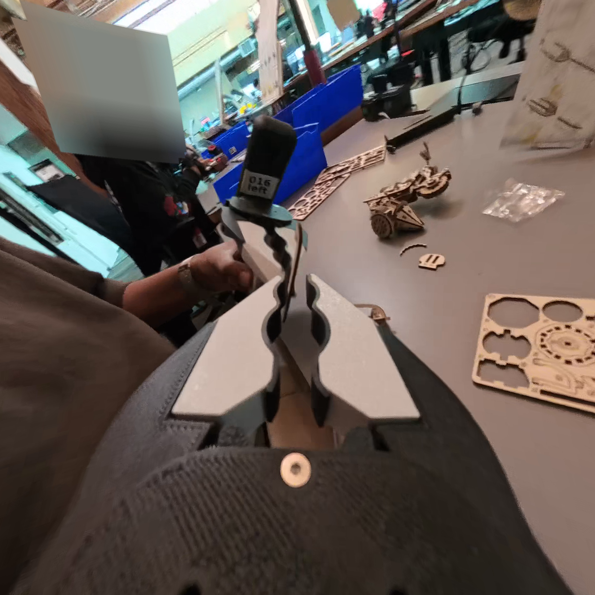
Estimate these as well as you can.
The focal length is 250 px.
<question>Work out how far the built wooden vehicle model at <405, 202> is from the plastic bag at <522, 199>. I need it in millimeters. Digits only.</question>
<answer>123</answer>
<question>Work out how far the spot at pixel <51, 321> is from the punched-out wooden sheet at <531, 348>. I need it in millimeters. Digits only.</question>
<answer>406</answer>
<question>Work out how far the spot at pixel <26, 113> is from the spot at pixel <308, 265>. I need it in millimeters. Digits only.</question>
<answer>1931</answer>
<question>Work out how far the spot at pixel <88, 209> is from the spot at pixel <124, 183>. I need it in millimeters. Digits only.</question>
<answer>258</answer>
<question>Work out how far the spot at pixel <589, 266> is from the spot at pixel <375, 415>. I need it in millimeters. Digits only.</question>
<answer>272</answer>
<question>Which has the larger depth value, the plastic bag at <522, 199> or the punched-out wooden sheet at <531, 348>?</question>
<answer>plastic bag</answer>
<question>Tell me if the spot at pixel <51, 321> is farther away than the built wooden vehicle model at <405, 202>.</question>
<answer>No.</answer>
<question>In this image, which is closer: the spot at pixel <308, 265> or the spot at pixel <375, 415>?</question>
<answer>spot at pixel <375, 415></answer>
